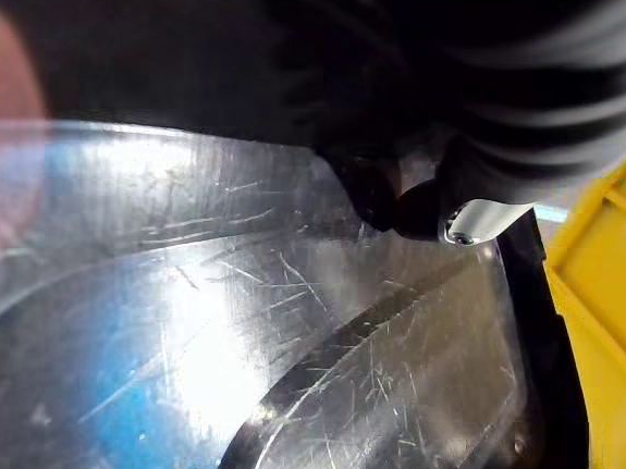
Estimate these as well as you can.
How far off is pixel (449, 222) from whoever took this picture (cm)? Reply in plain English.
The camera is 7.5 centimetres from pixel (449, 222).
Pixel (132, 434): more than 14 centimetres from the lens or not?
No
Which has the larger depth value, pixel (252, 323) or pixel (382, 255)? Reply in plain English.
pixel (382, 255)
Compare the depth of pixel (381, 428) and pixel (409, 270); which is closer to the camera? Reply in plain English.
Pixel (381, 428) is in front.
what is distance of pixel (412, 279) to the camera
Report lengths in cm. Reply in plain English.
Depth: 12.4 centimetres.
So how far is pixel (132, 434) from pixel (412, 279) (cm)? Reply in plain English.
roughly 9.7 centimetres
